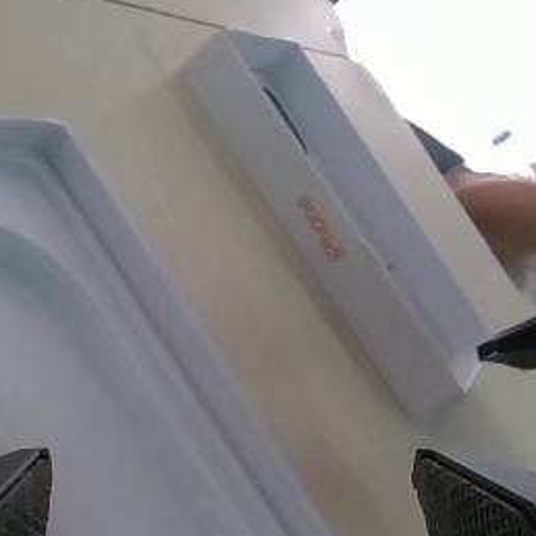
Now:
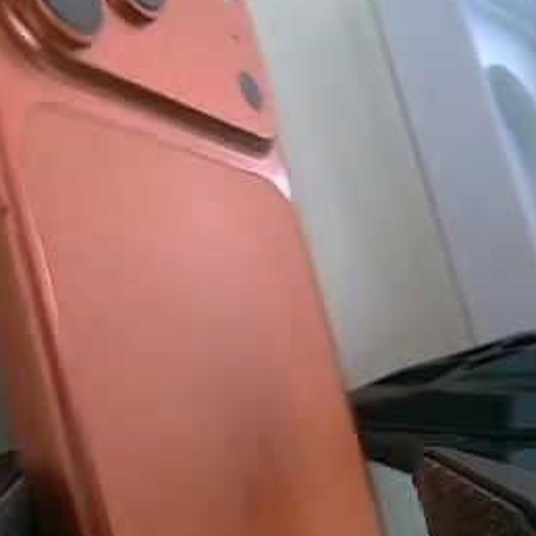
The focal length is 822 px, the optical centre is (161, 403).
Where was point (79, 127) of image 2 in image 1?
out of view
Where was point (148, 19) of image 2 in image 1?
out of view
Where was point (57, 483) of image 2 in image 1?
moved
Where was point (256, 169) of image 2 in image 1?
out of view
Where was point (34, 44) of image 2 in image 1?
out of view
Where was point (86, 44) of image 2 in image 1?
out of view
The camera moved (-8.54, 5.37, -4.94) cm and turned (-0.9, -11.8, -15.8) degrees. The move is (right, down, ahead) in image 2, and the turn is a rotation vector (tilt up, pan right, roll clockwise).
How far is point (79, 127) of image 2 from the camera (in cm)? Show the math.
Match in image 1: out of view, so can't triangulate
Estimated depth ≈ 10.7 cm
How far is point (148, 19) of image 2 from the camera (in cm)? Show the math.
Match in image 1: out of view, so can't triangulate
Estimated depth ≈ 12.2 cm
